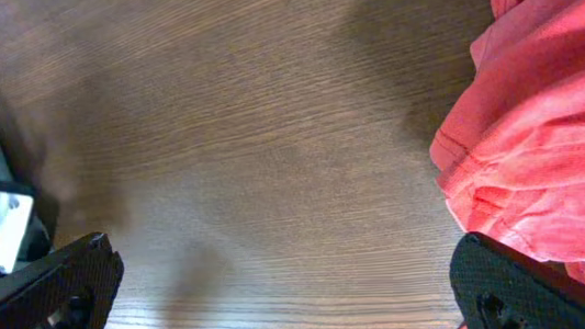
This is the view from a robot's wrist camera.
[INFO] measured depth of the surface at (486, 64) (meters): 0.18
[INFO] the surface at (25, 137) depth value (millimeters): 376
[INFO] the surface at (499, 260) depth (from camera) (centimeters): 8
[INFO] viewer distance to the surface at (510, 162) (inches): 6
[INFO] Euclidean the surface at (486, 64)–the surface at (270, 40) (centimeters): 15
